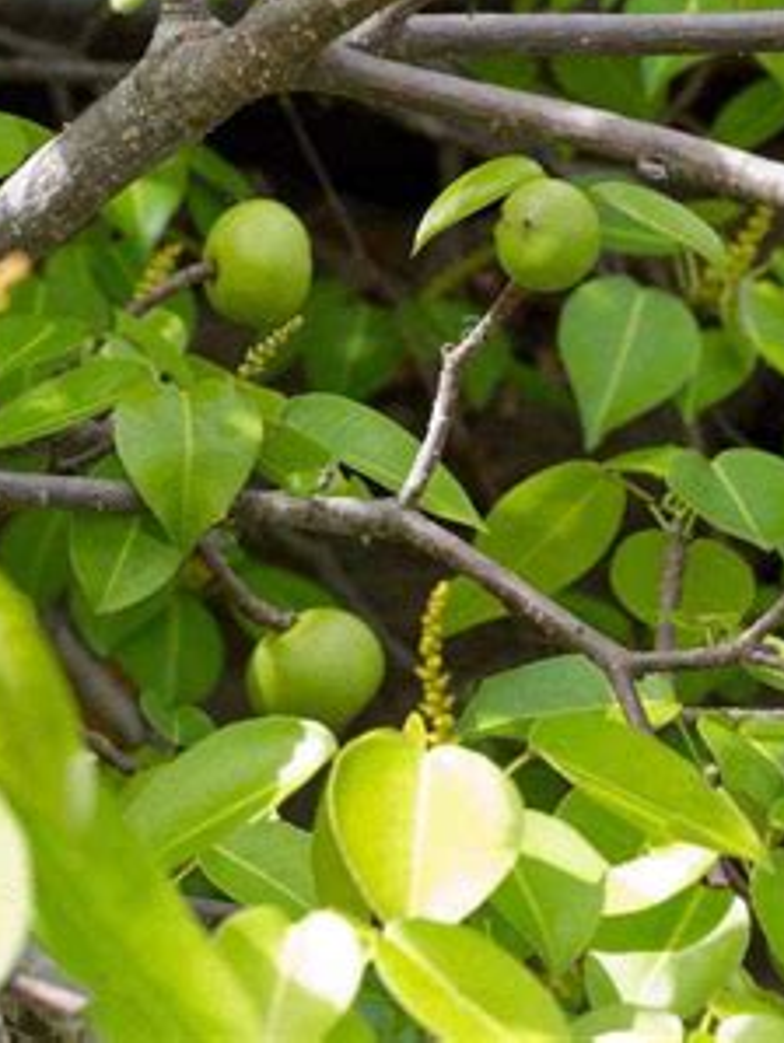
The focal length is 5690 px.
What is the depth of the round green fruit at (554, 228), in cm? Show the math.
Endpoints: (548, 177), (548, 294)
True span ~ 2.9 cm
Span in the image = 294 - 177 = 117 px
Depth = focal length * true span / span in the image = 5690 * 2.9 / 117 = 141.0 cm
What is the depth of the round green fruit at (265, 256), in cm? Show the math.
Endpoints: (258, 198), (258, 328)
True span ~ 3.4 cm
Span in the image = 328 - 198 = 130 px
Depth = focal length * true span / span in the image = 5690 * 3.4 / 130 = 148.8 cm
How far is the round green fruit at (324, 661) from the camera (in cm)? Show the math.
Endpoints: (246, 669), (386, 669)
True span ~ 3.5 cm
Span in the image = 386 - 246 = 140 px
Depth = focal length * true span / span in the image = 5690 * 3.5 / 140 = 142.2 cm
